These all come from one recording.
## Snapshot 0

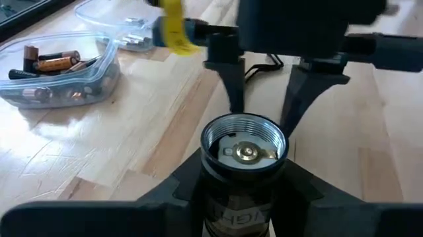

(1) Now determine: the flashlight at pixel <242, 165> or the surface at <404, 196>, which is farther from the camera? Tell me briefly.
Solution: It's the surface at <404, 196>.
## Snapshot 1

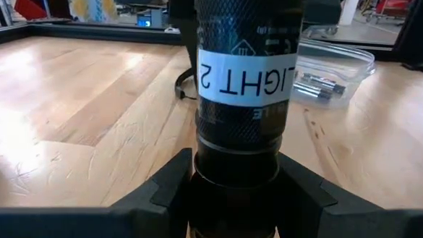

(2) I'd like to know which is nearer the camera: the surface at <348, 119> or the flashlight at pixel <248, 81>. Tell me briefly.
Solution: Closer: the flashlight at pixel <248, 81>
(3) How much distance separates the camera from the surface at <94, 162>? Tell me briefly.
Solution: The depth is 6.5 inches.
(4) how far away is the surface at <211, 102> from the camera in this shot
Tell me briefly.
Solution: Depth: 2.7 inches.
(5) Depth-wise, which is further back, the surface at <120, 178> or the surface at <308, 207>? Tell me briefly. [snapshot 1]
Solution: The surface at <120, 178> sits farther back.
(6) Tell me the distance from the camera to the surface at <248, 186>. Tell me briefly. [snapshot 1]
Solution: Around 2.9 inches.
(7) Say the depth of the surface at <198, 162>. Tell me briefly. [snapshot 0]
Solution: The depth is 3.4 inches.
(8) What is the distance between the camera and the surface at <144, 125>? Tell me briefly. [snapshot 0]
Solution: Roughly 8.9 inches.
